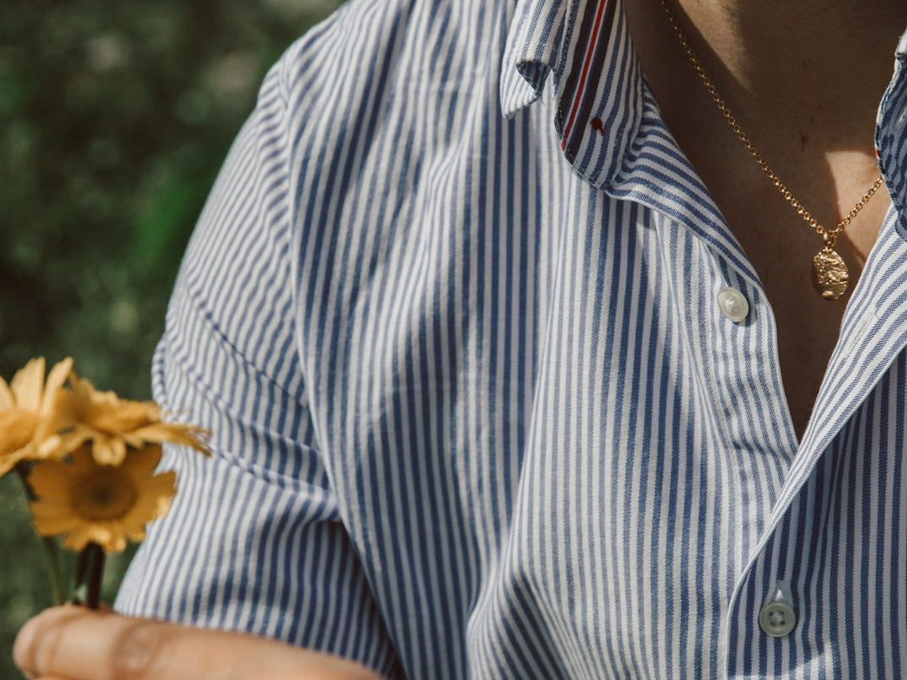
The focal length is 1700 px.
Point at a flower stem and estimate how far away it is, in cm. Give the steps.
Location: (46, 541)
Edge pixels: (21, 462), (62, 603)
Apparent span = √((62 - 21)² + (603 - 462)²) = 147 px
True span ≈ 3.7 cm
Distance from the camera = focal length · true span / apparent span = 1700 · 3.7 / 147 = 42.8 cm
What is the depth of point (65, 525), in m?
0.403
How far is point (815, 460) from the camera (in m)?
0.576
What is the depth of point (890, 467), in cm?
60.1
